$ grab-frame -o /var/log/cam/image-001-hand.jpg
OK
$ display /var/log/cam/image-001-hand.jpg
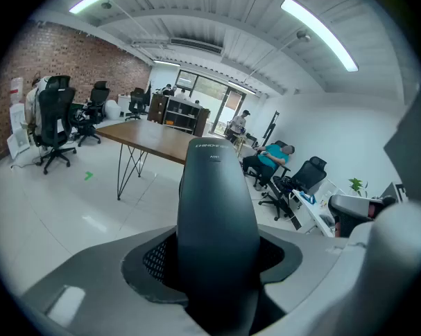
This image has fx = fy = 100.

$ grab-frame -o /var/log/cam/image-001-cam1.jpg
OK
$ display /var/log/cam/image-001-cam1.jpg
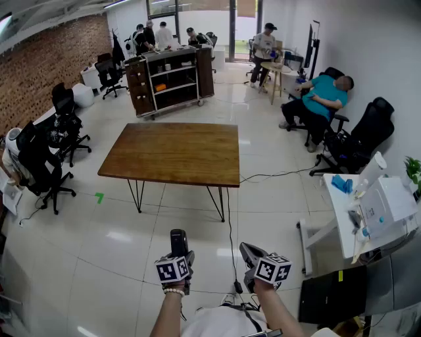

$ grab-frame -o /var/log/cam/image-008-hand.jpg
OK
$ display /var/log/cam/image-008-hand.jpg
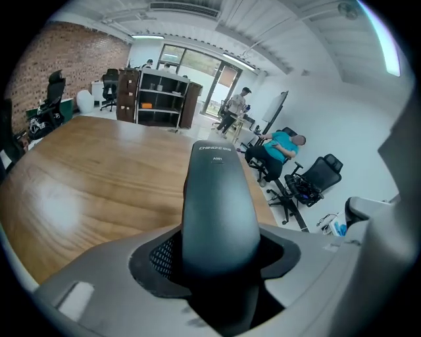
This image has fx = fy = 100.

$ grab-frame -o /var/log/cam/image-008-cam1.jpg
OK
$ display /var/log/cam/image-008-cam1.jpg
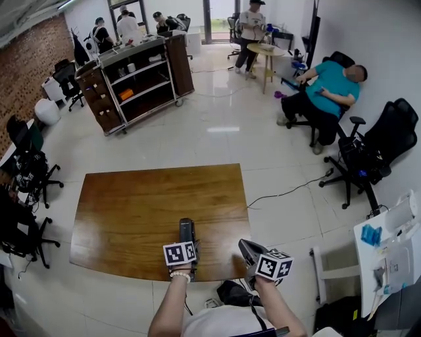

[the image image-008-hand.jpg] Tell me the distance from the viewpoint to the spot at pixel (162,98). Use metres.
~1.40 m
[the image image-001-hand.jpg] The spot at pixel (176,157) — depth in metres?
~0.50 m
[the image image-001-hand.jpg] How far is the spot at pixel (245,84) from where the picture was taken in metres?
~3.41 m
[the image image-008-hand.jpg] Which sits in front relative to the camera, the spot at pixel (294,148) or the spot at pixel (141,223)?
The spot at pixel (141,223)
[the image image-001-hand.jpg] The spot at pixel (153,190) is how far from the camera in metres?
~1.05 m
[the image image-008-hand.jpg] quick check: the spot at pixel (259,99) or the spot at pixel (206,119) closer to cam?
The spot at pixel (259,99)
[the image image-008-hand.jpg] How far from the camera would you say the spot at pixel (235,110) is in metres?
~2.14 m
